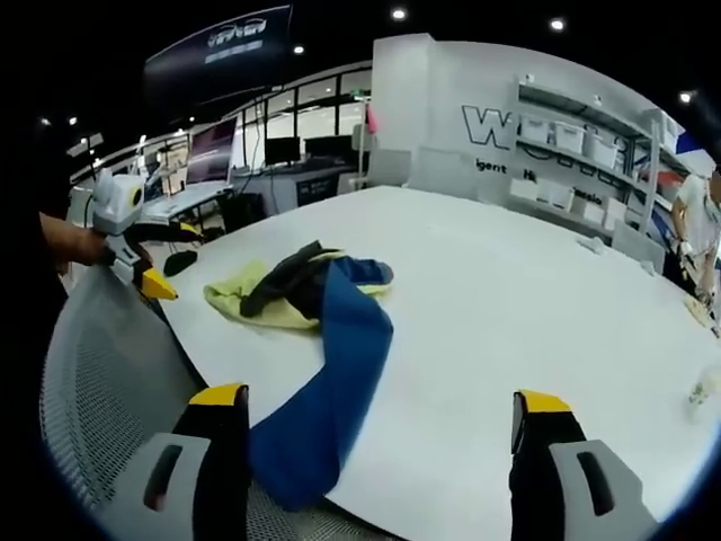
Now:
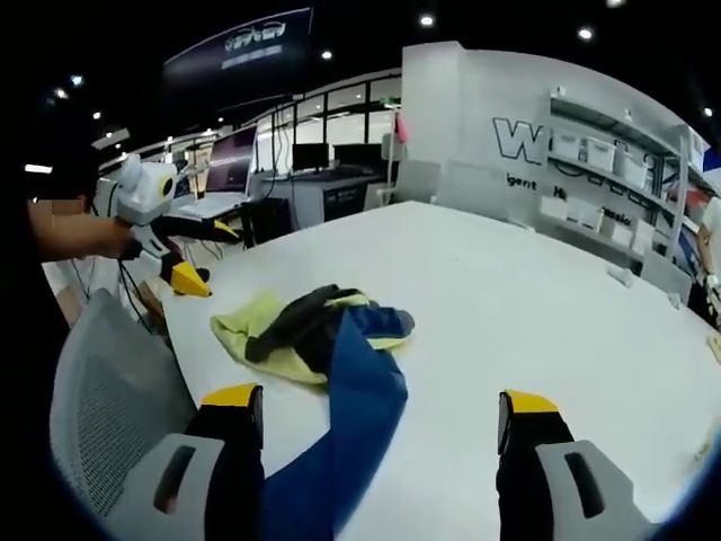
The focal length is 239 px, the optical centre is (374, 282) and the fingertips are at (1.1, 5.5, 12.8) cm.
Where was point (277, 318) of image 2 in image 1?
[268, 274]
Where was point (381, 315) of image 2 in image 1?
[363, 266]
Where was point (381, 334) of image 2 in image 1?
[365, 282]
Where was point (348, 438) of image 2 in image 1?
[343, 371]
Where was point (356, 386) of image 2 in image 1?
[346, 323]
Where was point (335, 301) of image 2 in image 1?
[320, 256]
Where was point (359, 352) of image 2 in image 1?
[347, 296]
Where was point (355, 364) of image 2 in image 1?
[344, 303]
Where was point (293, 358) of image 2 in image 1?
[286, 307]
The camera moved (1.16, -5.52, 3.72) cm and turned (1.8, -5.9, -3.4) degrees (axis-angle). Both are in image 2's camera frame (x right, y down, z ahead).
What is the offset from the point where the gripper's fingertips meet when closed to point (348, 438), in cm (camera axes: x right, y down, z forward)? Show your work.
In image 1: (343, 371)
Lens distortion: too large to triangulate
Estimated depth ≈ 19.6 cm
Right of the camera ≈ -2.5 cm
Down from the camera ≈ 15.4 cm
From the fingertips = (right, down, depth) − fingertips = (-2.5, 15.4, 19.6) − (1.1, 5.5, 12.8) = (-3.6, 9.9, 6.8) cm
If I closed now, would that point be between the fingertips? no
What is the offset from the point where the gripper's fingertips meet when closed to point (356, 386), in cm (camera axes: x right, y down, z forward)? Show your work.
In image 1: (346, 323)
Lens distortion: too large to triangulate
Estimated depth ≈ 23.2 cm
Right of the camera ≈ -1.8 cm
Down from the camera ≈ 10.9 cm
From the fingertips = (right, down, depth) − fingertips = (-1.8, 10.9, 23.2) − (1.1, 5.5, 12.8) = (-2.9, 5.4, 10.4) cm
If I closed now, would that point be between the fingertips? no
